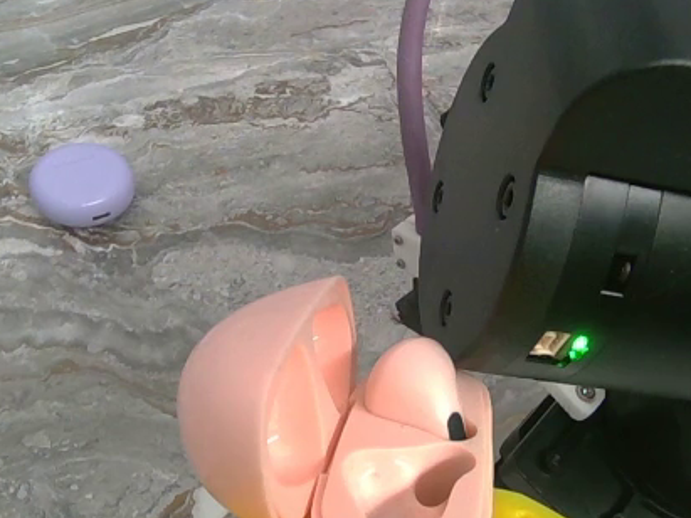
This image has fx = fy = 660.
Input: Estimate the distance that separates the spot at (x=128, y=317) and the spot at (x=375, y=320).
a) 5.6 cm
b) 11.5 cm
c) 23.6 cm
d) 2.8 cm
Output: b)
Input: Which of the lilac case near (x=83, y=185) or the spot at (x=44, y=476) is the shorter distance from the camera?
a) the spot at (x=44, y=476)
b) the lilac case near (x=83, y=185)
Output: a)
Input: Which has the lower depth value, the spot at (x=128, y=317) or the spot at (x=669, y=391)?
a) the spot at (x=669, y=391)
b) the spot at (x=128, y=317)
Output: a)
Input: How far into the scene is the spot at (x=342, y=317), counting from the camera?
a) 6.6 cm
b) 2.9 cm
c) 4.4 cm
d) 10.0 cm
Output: d)
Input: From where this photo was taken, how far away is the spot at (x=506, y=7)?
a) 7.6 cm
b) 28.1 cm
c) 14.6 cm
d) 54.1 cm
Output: d)
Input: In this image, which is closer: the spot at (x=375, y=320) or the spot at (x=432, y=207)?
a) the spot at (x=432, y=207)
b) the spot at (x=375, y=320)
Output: a)
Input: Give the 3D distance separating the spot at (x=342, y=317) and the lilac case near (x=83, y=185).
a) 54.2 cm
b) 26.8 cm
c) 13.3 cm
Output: b)
